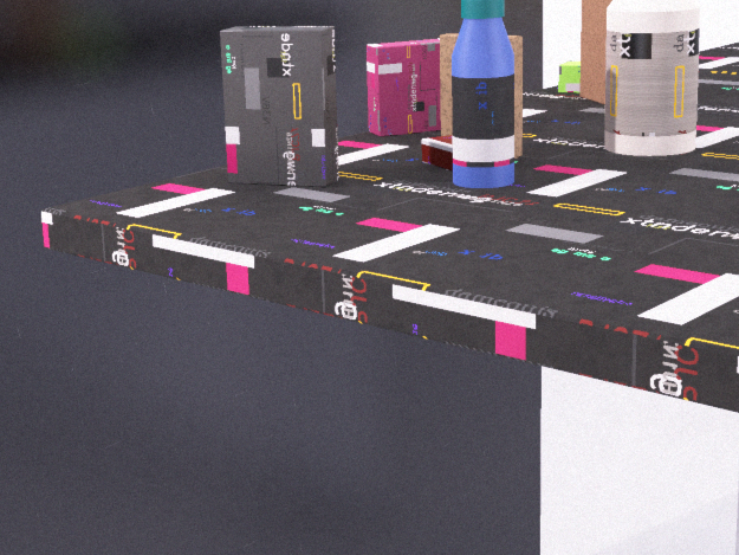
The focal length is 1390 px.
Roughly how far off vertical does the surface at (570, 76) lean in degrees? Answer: About 0°
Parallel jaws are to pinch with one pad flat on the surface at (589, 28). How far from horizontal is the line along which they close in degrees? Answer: About 0°
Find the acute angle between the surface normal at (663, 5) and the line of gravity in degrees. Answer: About 56°
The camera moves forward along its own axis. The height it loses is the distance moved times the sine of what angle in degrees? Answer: About 16°
